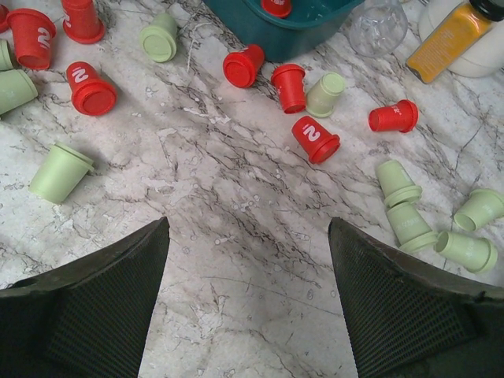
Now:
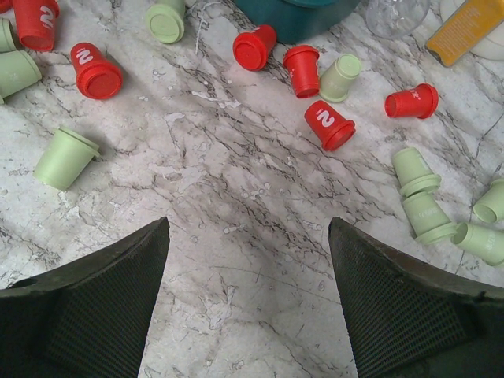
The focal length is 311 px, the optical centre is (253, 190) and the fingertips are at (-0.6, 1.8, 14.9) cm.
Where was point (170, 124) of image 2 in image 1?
[162, 139]
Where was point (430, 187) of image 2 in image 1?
[412, 198]
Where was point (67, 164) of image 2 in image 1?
[62, 178]
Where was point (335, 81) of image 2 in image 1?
[320, 98]
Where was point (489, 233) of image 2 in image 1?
[468, 241]
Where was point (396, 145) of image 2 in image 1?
[380, 158]
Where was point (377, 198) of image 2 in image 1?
[362, 208]
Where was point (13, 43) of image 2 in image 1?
[11, 62]
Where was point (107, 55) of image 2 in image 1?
[102, 73]
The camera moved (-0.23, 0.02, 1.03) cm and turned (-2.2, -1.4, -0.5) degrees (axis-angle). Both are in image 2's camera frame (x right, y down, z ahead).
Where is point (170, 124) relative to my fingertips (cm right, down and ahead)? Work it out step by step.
Same point in image 1: (162, 139)
Lens distortion: small
With the camera's turn undone = (162, 139) rotated by (2.2, 1.4, 0.5) degrees = (170, 126)
Shift in y = 126 − 124 = 2 px, too small to triangulate
Estimated depth ≈ 27.8 cm
Right of the camera = (x − centre x) × depth / focal length = (170 − 253) × 27.8 / 311 = -7.4 cm
Down from the camera = (y − centre y) × depth / focal length = (124 − 190) × 27.8 / 311 = -5.9 cm
From the fingertips = (right, down, depth) − fingertips = (-7.4, -5.9, 27.8) − (-0.6, 1.8, 14.9) = (-6.8, -7.7, 12.9) cm
Between the fingers? no
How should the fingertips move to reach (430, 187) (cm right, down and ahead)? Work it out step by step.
Same point in image 1: (412, 198)
Lens distortion: small
With the camera's turn undone = (412, 198) rotated by (2.2, 1.4, 0.5) degrees = (422, 188)
Shift in x = 422 − 430 = -8 px, too small to triangulate
Estimated depth ≈ 28.2 cm
Right of the camera ≈ 16.2 cm
Down from the camera ≈ -0.3 cm
From the fingertips = (right, down, depth) − fingertips = (16.2, -0.3, 28.2) − (-0.6, 1.8, 14.9) = (16.8, -2.1, 13.3) cm
Between the fingers? no
